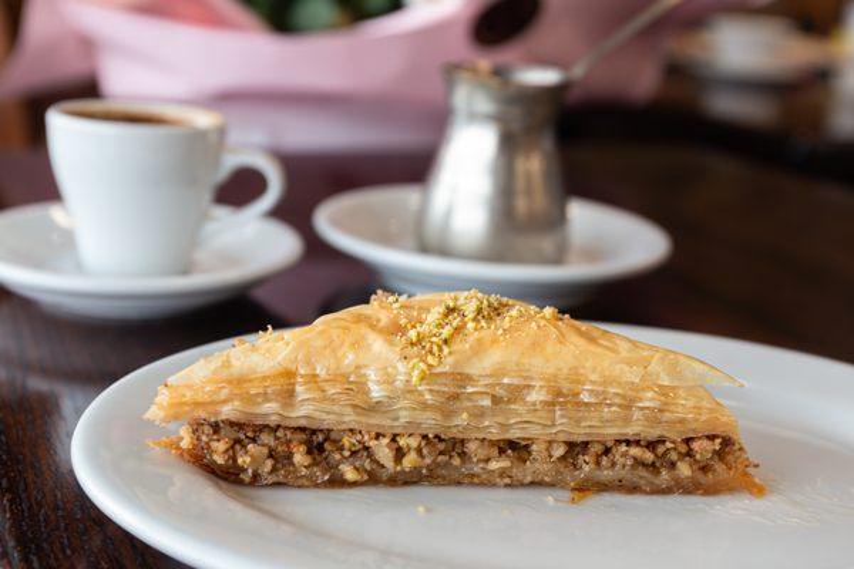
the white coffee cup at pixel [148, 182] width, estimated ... 54 mm
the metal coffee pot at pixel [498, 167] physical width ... 43 mm
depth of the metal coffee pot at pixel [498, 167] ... 581 mm
